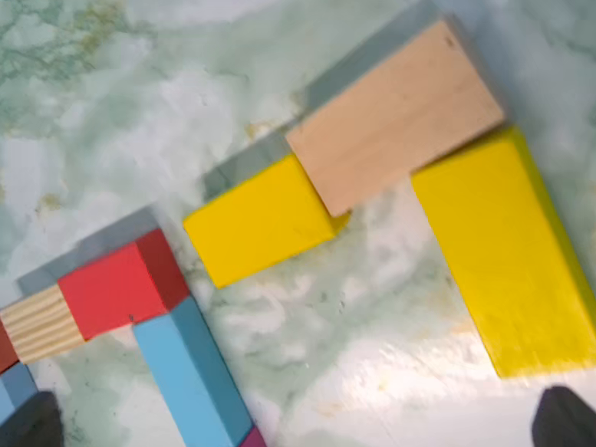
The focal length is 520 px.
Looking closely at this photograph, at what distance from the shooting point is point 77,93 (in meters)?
0.212

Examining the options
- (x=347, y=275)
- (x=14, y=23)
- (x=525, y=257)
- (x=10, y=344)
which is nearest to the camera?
(x=525, y=257)

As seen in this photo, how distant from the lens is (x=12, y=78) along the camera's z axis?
228mm

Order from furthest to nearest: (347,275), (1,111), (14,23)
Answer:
(1,111), (14,23), (347,275)

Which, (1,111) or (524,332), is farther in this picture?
(1,111)

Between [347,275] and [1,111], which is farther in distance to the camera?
[1,111]

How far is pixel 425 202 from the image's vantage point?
0.145 metres

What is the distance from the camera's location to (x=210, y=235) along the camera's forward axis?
0.612 feet

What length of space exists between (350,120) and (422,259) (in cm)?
5.0

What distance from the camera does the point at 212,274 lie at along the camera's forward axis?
0.632 ft

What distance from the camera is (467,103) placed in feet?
0.434

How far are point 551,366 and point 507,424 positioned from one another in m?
0.039

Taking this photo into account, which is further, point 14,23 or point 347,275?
point 14,23

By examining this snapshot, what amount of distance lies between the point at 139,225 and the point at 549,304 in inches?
6.17

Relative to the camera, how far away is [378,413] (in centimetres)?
20.0

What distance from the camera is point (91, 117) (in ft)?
0.698

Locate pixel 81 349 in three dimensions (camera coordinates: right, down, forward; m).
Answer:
(-0.110, 0.057, 0.274)

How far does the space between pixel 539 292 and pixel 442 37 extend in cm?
6.7

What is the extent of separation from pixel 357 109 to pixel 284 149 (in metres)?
0.038

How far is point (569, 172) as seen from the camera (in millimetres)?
141

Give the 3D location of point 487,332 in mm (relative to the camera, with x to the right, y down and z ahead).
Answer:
(52, 26, 151)

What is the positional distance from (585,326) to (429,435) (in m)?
0.074

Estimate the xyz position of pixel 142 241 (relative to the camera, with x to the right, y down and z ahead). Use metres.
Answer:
(-0.062, 0.005, 0.209)
